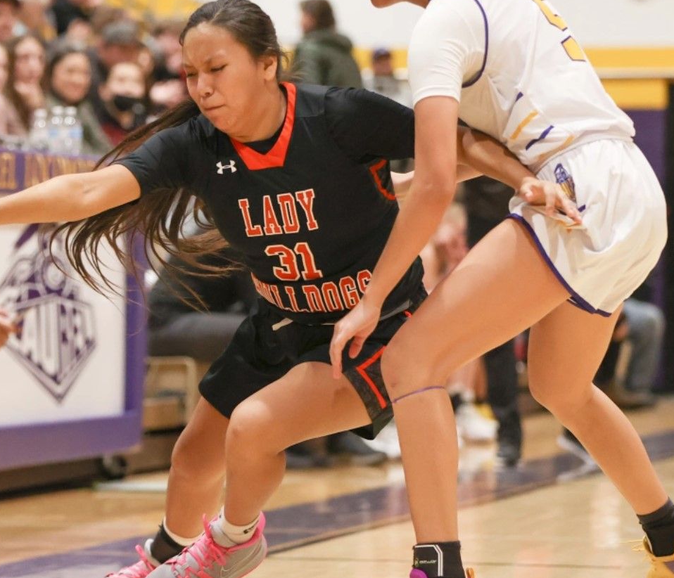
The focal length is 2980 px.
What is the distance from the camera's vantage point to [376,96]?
23.4ft

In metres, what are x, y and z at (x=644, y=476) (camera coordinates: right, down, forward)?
(0.75, 0.46, 7.27)

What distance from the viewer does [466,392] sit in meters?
17.7

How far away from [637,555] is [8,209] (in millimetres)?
3318

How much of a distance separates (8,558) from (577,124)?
3.50 m

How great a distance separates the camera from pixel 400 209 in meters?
6.69

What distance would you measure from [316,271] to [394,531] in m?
3.51

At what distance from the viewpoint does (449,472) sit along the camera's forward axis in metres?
6.57

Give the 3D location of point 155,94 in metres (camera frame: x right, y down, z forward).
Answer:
(-1.23, -1.32, 20.23)

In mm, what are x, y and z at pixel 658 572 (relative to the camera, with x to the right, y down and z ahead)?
(780, 689, 7267)

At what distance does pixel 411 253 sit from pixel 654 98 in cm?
1881

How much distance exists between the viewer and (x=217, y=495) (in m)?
7.89

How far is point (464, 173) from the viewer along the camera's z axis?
285 inches

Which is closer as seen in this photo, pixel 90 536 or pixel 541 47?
pixel 541 47

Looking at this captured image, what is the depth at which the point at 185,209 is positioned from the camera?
7.67 meters

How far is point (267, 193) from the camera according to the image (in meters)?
7.03

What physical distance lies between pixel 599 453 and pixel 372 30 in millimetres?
18678

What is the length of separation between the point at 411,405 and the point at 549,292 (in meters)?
0.41

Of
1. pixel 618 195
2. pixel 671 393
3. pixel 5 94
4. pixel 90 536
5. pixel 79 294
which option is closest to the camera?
pixel 618 195

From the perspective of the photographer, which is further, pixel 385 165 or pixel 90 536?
pixel 90 536

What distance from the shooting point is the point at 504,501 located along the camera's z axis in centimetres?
1210

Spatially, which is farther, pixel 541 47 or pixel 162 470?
pixel 162 470

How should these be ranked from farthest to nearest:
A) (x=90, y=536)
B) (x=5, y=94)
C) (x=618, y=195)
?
(x=5, y=94) > (x=90, y=536) > (x=618, y=195)
